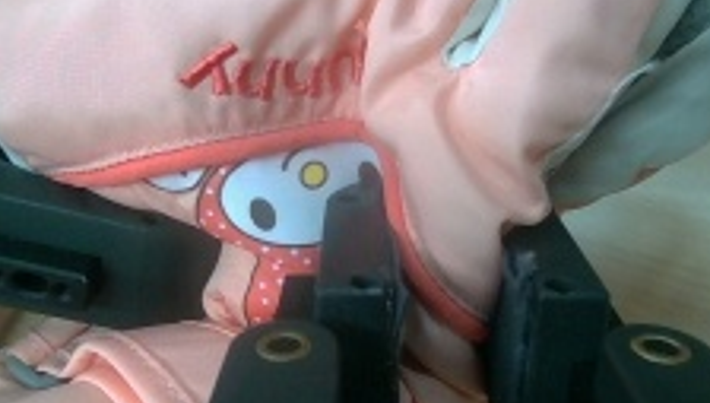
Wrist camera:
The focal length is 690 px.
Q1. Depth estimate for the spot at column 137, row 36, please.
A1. 8.8 centimeters.

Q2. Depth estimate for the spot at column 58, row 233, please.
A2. 9.2 centimeters.

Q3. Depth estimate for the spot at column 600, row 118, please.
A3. 9.2 centimeters.

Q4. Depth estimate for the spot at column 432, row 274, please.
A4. 9.0 centimeters.

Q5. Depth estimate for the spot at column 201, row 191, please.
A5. 9.8 centimeters.

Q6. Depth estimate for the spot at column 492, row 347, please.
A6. 9.1 centimeters.

